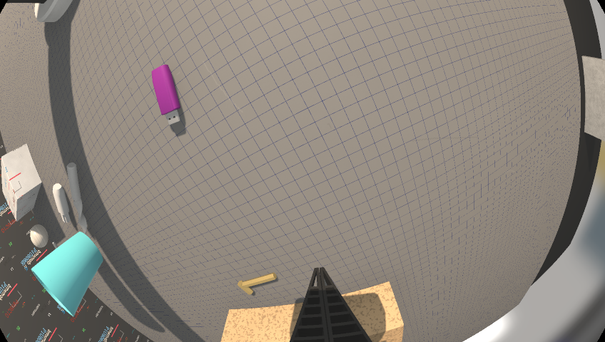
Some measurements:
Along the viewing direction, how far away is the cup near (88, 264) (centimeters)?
13.7
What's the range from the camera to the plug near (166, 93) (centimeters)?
9.3
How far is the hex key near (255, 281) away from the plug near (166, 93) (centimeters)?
14.9
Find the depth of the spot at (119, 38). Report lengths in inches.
3.2
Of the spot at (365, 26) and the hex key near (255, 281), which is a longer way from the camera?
hex key near (255, 281)
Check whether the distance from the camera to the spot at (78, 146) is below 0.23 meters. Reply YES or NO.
YES
